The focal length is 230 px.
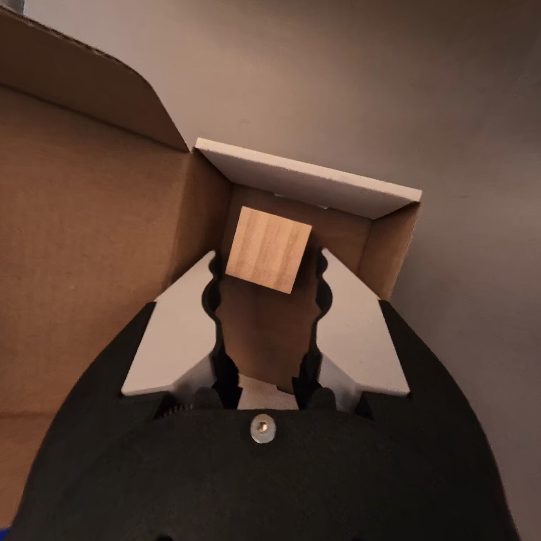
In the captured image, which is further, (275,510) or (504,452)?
(504,452)

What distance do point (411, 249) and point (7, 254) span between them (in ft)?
0.693

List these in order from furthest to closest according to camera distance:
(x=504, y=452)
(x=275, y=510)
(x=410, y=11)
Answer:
(x=504, y=452), (x=410, y=11), (x=275, y=510)

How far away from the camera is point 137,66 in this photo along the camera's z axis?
0.518 feet

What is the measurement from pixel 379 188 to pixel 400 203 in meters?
0.015

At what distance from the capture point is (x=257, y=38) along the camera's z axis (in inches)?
5.74

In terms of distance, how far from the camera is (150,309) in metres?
0.088

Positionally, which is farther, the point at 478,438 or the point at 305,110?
the point at 305,110

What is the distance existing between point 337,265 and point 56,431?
4.34 inches

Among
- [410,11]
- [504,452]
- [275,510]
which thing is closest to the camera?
[275,510]

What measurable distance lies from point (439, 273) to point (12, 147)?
0.225 m

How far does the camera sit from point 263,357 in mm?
173

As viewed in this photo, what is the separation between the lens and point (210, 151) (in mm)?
107

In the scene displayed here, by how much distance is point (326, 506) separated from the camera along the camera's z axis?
0.040 metres

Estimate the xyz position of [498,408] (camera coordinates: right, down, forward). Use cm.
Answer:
(15.7, 9.5, 15.6)

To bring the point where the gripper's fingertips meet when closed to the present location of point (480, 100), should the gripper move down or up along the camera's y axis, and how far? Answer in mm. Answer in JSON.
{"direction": "up", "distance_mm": 86}

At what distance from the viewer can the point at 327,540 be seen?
0.037 m

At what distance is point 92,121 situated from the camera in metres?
0.092

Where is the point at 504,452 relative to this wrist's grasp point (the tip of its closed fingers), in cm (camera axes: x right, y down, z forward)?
(16.5, 14.3, 0.7)

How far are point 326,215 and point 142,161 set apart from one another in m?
0.109

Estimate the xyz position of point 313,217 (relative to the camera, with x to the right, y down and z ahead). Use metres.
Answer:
(0.029, -0.036, 0.154)

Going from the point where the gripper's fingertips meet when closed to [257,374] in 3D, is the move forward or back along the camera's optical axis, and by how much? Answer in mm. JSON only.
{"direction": "forward", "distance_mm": 23}

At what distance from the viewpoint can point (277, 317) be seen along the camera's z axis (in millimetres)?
168

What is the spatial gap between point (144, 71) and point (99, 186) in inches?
4.66

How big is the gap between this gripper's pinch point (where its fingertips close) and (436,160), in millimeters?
118

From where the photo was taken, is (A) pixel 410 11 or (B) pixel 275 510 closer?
(B) pixel 275 510

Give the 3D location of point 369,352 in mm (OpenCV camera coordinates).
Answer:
(31, 26, 71)
